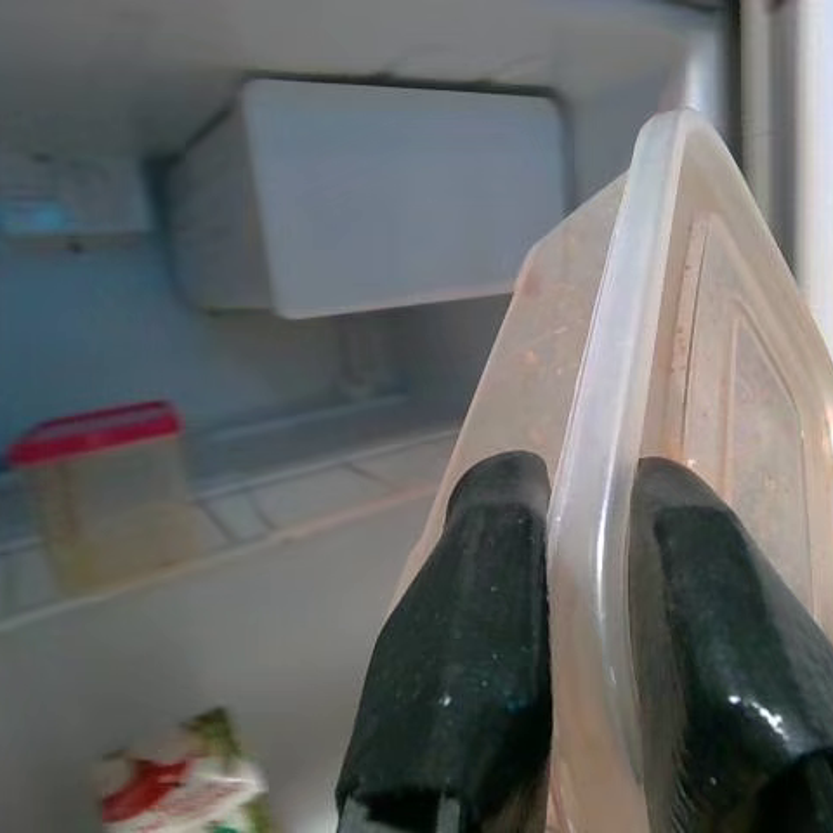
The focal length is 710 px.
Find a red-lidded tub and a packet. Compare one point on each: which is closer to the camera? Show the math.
Red-lidded tub: at (103, 493), depth ~ 30.7 cm
Packet: at (170, 799), depth ~ 35.1 cm
Depths: 30.7 < 35.1
Answer: red-lidded tub
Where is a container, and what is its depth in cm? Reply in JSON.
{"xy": [728, 400], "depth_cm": 16.5}
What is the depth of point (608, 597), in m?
0.078
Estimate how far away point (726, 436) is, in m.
0.163
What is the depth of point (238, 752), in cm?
37.4
